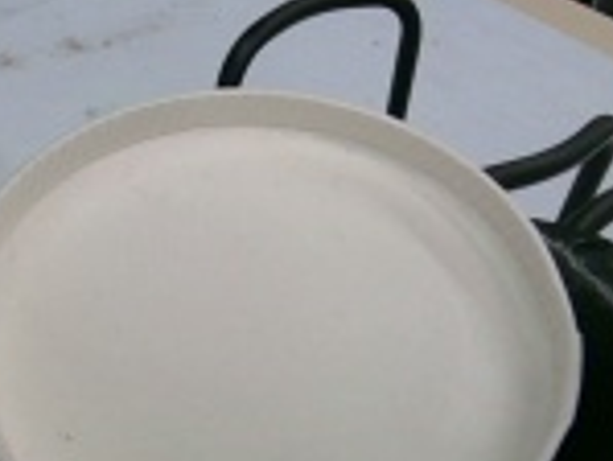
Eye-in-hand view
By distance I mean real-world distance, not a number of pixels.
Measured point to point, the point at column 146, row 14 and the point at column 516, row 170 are thirty-five centimetres apart.
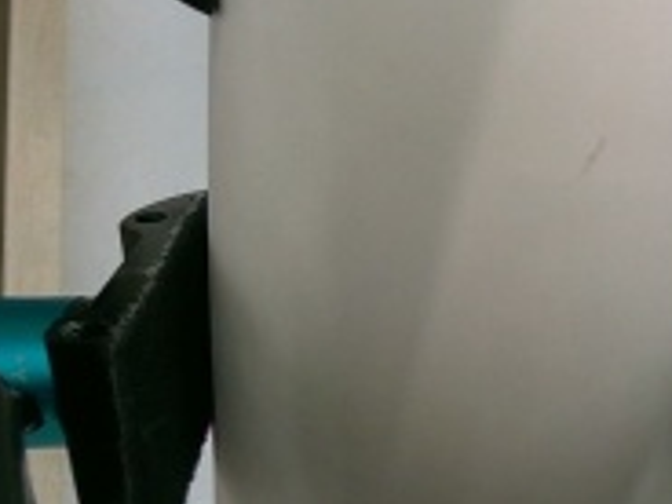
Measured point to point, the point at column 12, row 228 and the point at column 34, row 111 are three centimetres apart.
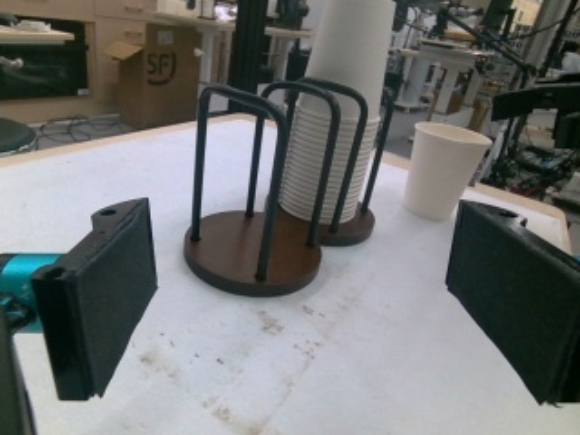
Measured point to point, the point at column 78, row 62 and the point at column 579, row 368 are three hundred three centimetres apart.
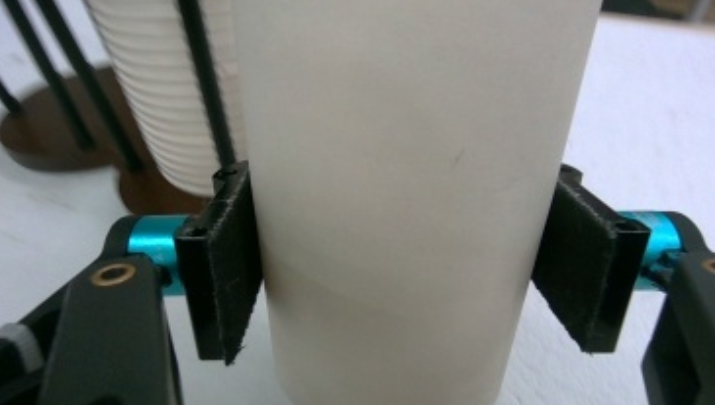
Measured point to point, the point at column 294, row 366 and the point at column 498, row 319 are four centimetres apart.
